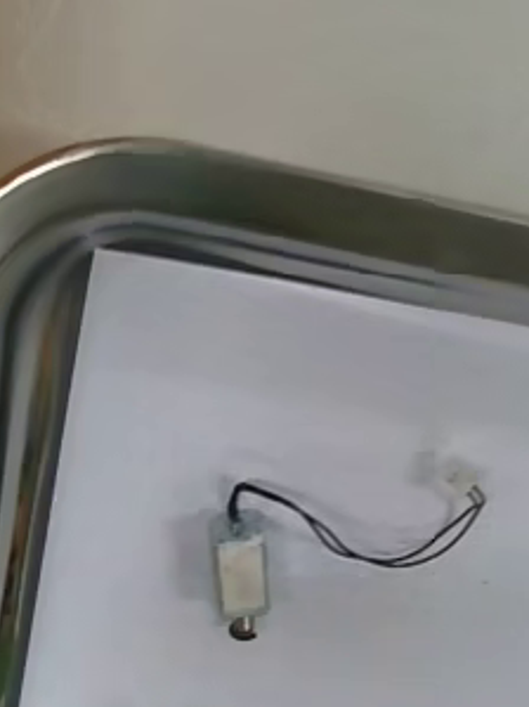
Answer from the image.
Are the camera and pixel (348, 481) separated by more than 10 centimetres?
Yes
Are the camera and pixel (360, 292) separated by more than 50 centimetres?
No
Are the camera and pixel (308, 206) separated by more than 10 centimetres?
Yes
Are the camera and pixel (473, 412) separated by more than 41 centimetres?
No
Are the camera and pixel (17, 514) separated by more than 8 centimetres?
Yes
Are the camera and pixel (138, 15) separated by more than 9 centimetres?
Yes
